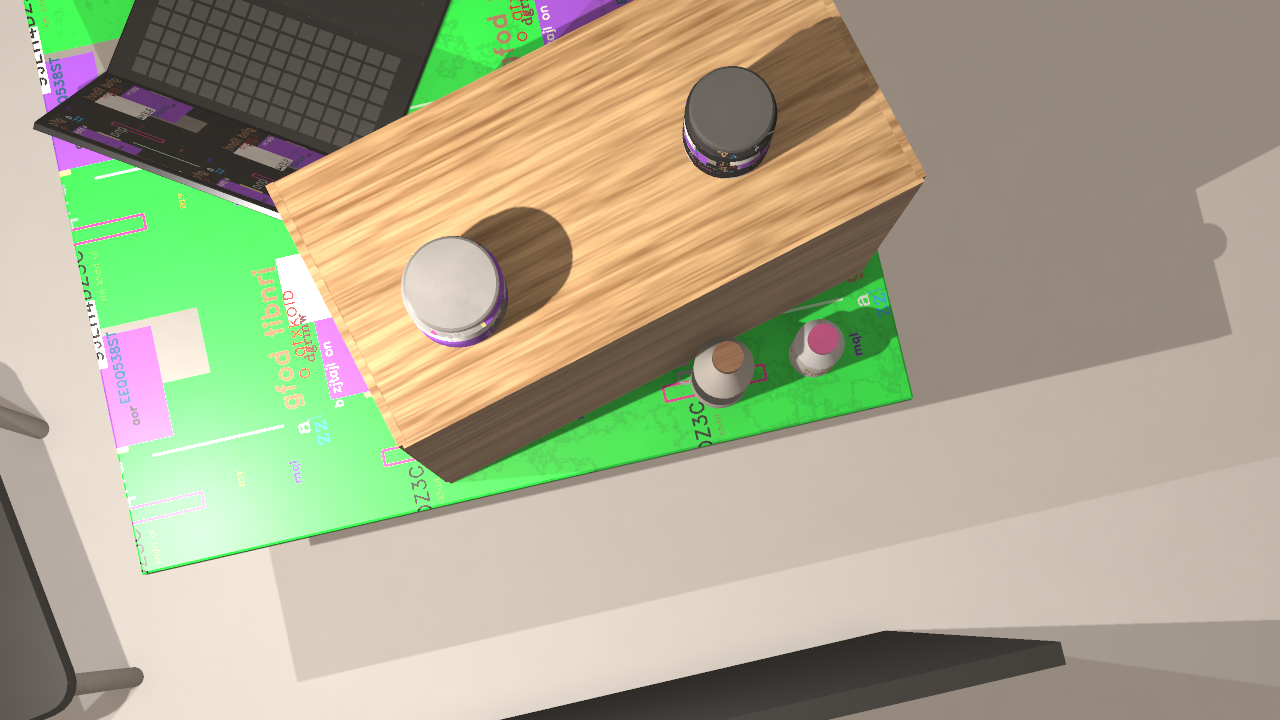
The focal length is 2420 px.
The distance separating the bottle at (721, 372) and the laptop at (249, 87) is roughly 0.62 metres.
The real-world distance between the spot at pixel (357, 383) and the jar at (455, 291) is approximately 0.66 metres.
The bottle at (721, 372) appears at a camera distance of 2.33 metres.
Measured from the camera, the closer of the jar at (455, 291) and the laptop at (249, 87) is the jar.
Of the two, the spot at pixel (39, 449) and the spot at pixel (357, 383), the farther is the spot at pixel (39, 449).
